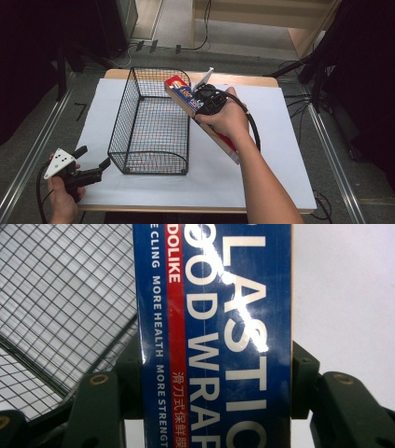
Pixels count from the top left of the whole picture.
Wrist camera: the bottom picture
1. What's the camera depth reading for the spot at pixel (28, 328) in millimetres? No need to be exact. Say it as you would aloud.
two hundred twenty-six millimetres
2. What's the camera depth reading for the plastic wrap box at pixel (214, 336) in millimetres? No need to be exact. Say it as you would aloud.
seventy-one millimetres
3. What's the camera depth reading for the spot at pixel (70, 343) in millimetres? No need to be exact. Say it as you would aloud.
two hundred thirty millimetres
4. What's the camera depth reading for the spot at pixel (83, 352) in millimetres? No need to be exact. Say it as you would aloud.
two hundred thirty millimetres
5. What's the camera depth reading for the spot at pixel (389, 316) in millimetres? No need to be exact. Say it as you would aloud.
two hundred thirty-six millimetres
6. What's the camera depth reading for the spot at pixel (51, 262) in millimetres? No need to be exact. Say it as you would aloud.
two hundred twenty-six millimetres
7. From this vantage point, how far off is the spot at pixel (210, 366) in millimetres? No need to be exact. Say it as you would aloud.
seventy-two millimetres
